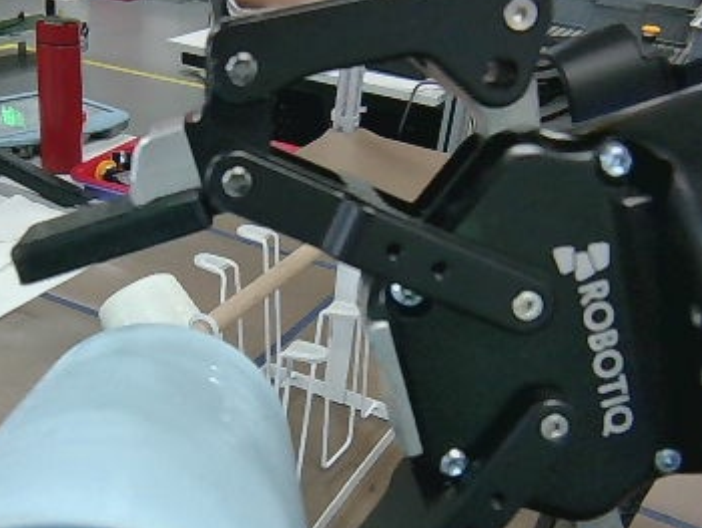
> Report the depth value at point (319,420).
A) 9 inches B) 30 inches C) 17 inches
B
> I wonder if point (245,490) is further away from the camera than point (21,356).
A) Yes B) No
B
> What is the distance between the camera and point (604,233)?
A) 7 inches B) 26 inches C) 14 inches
A
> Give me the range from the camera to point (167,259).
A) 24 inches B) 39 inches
B
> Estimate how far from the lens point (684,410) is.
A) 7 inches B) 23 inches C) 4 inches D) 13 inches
A
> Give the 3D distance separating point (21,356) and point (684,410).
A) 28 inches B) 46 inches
A
